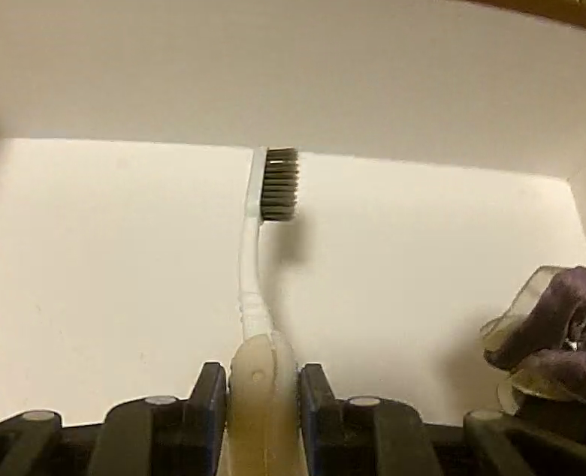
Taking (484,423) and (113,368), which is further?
(113,368)

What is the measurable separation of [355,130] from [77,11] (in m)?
0.14

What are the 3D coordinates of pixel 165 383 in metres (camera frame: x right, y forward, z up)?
(-0.050, 0.212, -0.058)

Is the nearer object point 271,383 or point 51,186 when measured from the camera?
point 271,383

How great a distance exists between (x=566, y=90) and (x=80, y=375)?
9.97 inches

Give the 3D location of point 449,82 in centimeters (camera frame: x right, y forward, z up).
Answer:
(7.2, 24.1, 7.1)

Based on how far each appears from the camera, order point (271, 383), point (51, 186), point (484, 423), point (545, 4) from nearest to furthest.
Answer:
point (484, 423) → point (271, 383) → point (545, 4) → point (51, 186)

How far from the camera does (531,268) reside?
0.27m

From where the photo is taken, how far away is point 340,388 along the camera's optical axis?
0.22 m

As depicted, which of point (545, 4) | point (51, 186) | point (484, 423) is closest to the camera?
point (484, 423)

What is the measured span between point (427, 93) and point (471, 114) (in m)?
0.03

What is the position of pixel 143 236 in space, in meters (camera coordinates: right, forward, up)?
(-0.068, 0.248, 0.001)

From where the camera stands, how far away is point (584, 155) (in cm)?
27.8

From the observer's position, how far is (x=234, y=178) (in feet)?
0.89

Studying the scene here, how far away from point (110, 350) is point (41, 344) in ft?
0.10

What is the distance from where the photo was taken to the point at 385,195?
0.28 metres

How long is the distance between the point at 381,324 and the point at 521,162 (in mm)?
128

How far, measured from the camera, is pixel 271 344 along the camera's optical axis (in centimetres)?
14.5

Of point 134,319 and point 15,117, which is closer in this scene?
point 134,319

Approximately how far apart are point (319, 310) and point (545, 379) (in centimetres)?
11.8

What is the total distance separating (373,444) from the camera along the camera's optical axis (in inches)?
3.74

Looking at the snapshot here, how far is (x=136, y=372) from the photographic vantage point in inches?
8.41

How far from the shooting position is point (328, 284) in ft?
0.81
